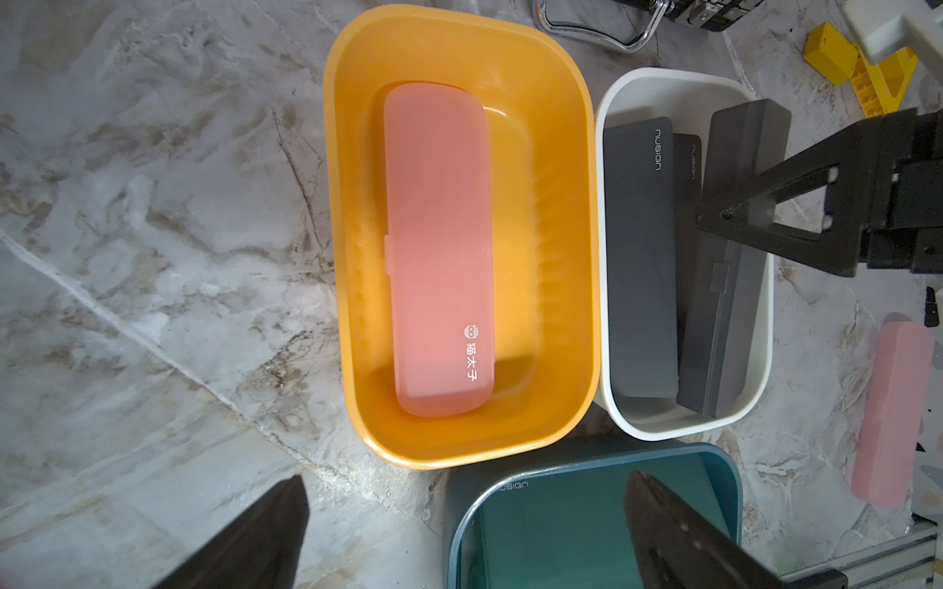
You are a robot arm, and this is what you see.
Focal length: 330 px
For the yellow tub at [499, 60] and the white tub at [650, 93], the object closer to the fingertips of the gripper is the yellow tub.
The vertical direction in the picture that takes the pink case at [440, 271] to the yellow tub at [499, 60] is up.
From the camera's view, relative to the pink case at [440, 271], the white tub at [650, 93] is on the right.
